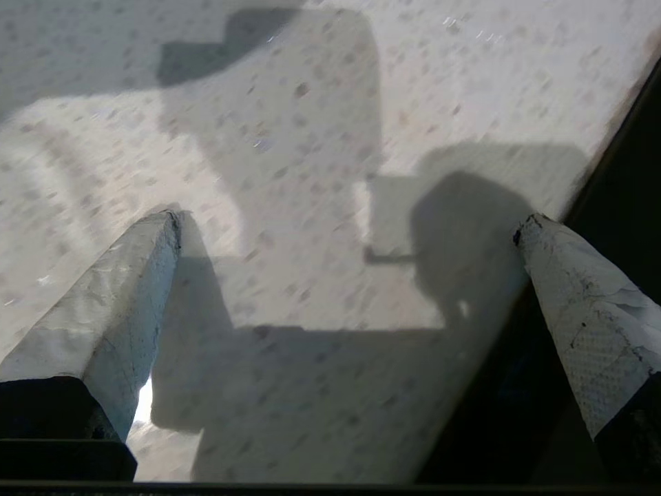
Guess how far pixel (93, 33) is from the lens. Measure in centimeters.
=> It's about 13.5 centimeters away.
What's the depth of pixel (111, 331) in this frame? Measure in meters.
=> Around 0.086 meters.
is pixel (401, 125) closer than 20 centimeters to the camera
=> Yes
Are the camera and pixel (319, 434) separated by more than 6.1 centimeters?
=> Yes
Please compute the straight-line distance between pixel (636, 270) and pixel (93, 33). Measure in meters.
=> The distance is about 0.178 meters.
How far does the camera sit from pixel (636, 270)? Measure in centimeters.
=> The camera is 13.2 centimeters from pixel (636, 270).
